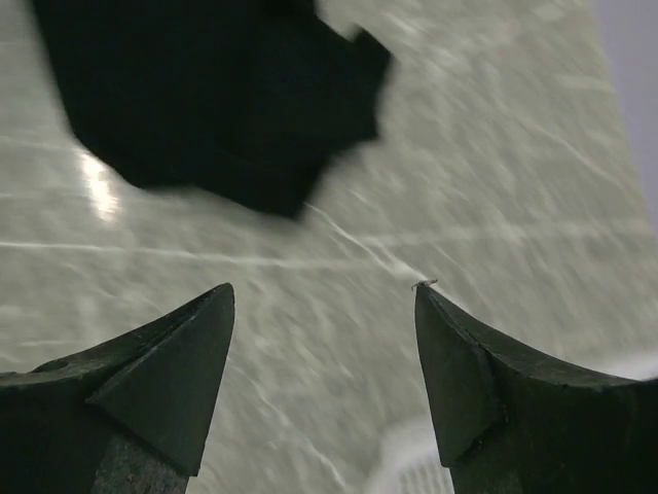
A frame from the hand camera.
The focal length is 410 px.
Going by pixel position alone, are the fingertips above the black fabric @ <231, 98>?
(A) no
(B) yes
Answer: (A) no
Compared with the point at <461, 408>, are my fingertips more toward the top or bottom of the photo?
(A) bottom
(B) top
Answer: (B) top
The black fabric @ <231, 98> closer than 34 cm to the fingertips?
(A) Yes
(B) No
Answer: (A) Yes
